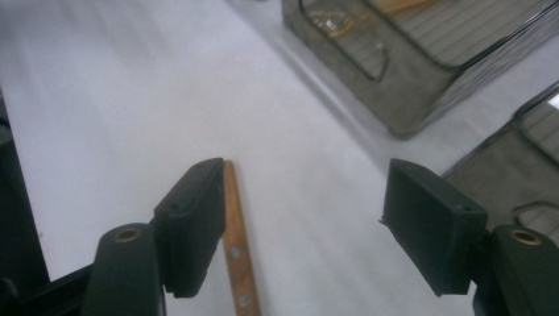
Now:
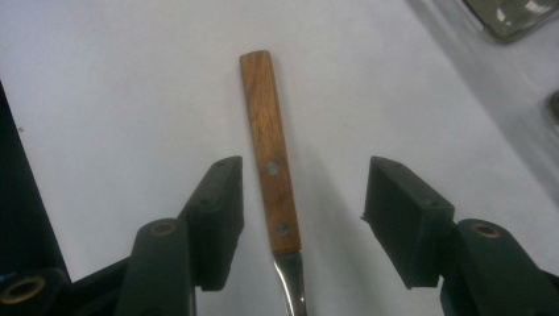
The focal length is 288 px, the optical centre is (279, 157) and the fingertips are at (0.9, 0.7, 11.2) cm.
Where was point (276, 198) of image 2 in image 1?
[239, 276]
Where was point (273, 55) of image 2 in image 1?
[235, 162]
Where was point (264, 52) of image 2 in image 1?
[227, 161]
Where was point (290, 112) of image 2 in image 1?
[250, 205]
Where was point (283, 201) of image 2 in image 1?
[244, 279]
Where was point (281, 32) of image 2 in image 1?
[241, 143]
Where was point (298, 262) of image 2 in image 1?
out of view
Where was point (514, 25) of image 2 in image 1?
[408, 126]
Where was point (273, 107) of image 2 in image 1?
[234, 203]
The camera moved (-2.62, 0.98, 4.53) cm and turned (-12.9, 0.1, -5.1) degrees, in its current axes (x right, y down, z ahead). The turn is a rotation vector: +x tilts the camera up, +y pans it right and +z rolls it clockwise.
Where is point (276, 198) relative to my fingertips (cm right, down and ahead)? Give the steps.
Same point in image 1: (239, 276)
Lens distortion: small
Corrected for the turn = (239, 276) rotated by (12.9, -0.1, 5.1) degrees = (234, 202)
Parallax in x = 234 - 276 = -42 px
Pixels from centre = 234 - 279 = -45 px
Depth = (focal length * move right - pixels from centre * move ahead) / parallax = (288 * (-2.62) - (-45) * 4.53) / (-42) = (-754.56 - (-203.85)) / (-42) = -550.71 / (-42) = 13.1 cm
Right of the camera = (x - centre x) * depth / focal length = (276 - 279) * 13.1 / 288 = -0.1 cm
Down from the camera = (y - centre y) * depth / focal length = (198 - 157) * 13.1 / 288 = 1.9 cm
Offset = (right, down, depth) - fingertips = (-0.1, 1.9, 13.1) - (0.9, 0.7, 11.2) = (-1.0, 1.2, 1.9) cm
Would closing now pinch that exact spot? maybe
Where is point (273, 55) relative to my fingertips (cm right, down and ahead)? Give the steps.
Same point in image 1: (235, 162)
Lens distortion: small
Corrected for the turn = (235, 162) rotated by (12.9, -0.1, 5.1) degrees = (236, 92)
Parallax in x = 236 - 273 = -37 px
Pixels from centre = 236 - 279 = -43 px
Depth = (focal length * move right - pixels from centre * move ahead) / parallax = (288 * (-2.62) - (-43) * 4.53) / (-37) = (-754.56 - (-194.79)) / (-37) = -559.77 / (-37) = 15.1 cm
Right of the camera = (x - centre x) * depth / focal length = (273 - 279) * 15.1 / 288 = -0.3 cm
Down from the camera = (y - centre y) * depth / focal length = (55 - 157) * 15.1 / 288 = -5.3 cm
Offset = (right, down, depth) - fingertips = (-0.3, -5.3, 15.1) - (0.9, 0.7, 11.2) = (-1.2, -6.0, 3.9) cm
Would closing now pinch that exact spot? no
